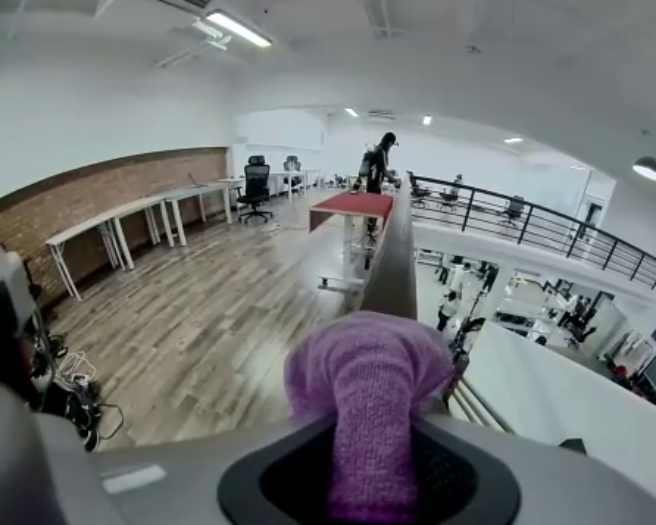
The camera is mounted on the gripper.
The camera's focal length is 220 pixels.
Input: What's the distance to the spot at (255, 194) from the camera position?
Output: 427 centimetres
Input: How far is the spot at (359, 249) from me, looking through this camera?
Output: 300 centimetres
Input: Give the depth of the spot at (514, 318) relative to the camera.
Output: 415 centimetres
Input: How far back from the lens is the spot at (539, 241)?
Output: 343 centimetres
Input: quick q: the spot at (259, 146) under 1000 centimetres from the cam?
Output: yes
Input: Find the distance between the spot at (222, 344) and the camera.
Output: 150 centimetres
Input: What's the distance to the spot at (291, 271) from the camera position?
Output: 251 centimetres
